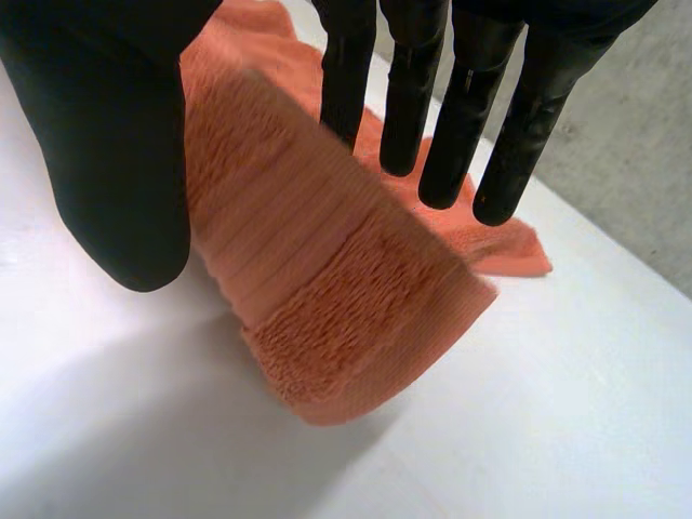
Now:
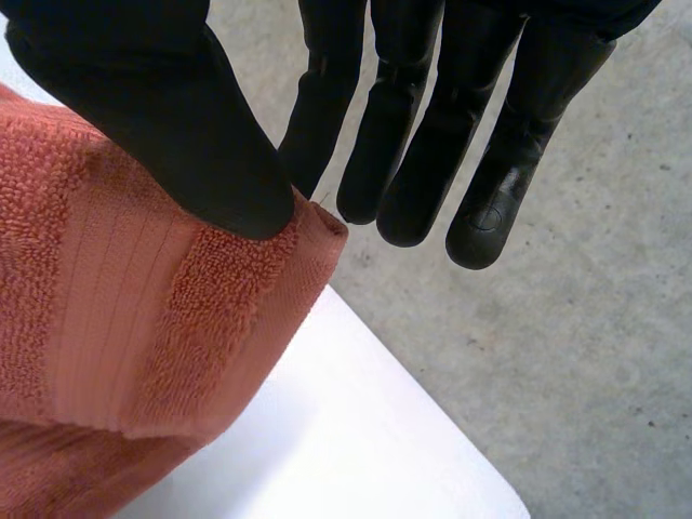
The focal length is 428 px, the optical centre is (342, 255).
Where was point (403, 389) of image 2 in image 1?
[636, 271]
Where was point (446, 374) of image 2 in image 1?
[688, 253]
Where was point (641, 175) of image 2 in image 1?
out of view
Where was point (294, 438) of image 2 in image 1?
[547, 303]
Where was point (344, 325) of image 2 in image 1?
[553, 208]
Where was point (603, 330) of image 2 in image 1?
out of view
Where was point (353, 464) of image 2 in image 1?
[613, 333]
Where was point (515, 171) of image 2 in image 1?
moved
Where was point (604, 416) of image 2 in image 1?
out of view
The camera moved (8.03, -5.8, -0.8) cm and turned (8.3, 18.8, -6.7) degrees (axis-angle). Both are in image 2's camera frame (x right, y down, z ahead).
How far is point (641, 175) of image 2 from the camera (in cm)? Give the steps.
In image 1: out of view, so can't triangulate
Depth ≈ 54.5 cm
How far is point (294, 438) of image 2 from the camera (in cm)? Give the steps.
In image 1: (547, 303)
Lens distortion: small
With the camera's turn undone = (547, 303) rotated by (-8.3, -18.8, 6.7) degrees = (387, 375)
Disparity in x = 387 − 294 = 93 px
Pixels from centre = 387 − 342 = 45 px
Depth = (focal length × move right − pixels from centre × move ahead) ÷ disparity = (428 × 8.03 − 45 × (-0.8)) ÷ 93 = (3436.84 − (-36)) ÷ 93 = 3472.84 ÷ 93 = 37.3 cm
